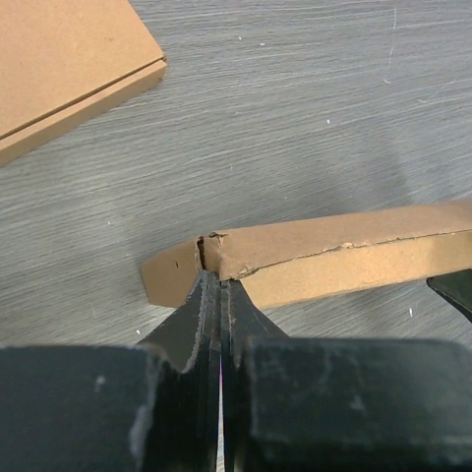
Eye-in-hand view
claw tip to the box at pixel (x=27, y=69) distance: 19.1 cm
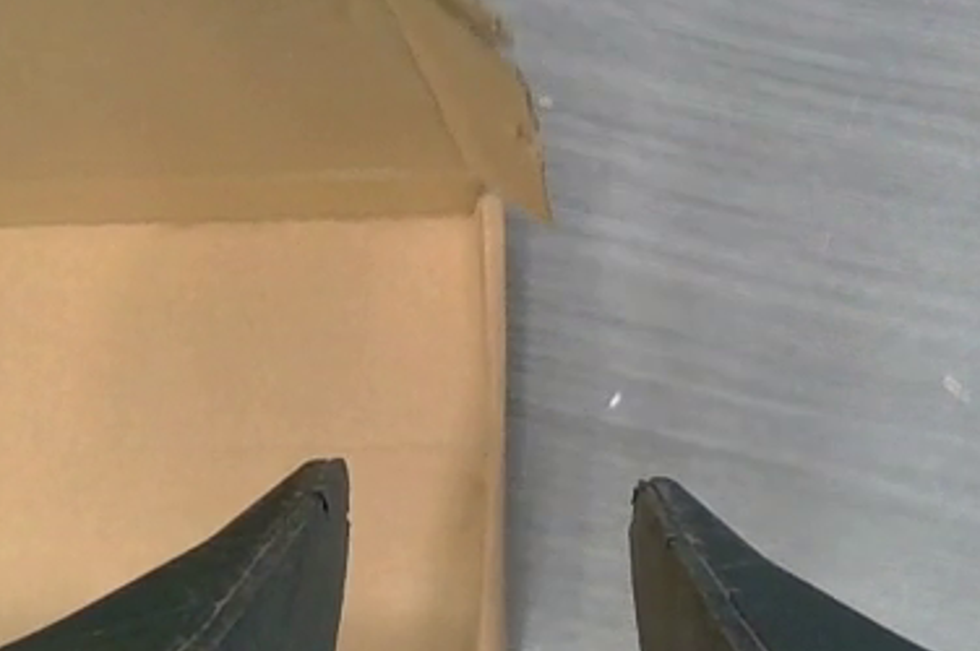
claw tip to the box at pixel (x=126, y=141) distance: 13.4 cm
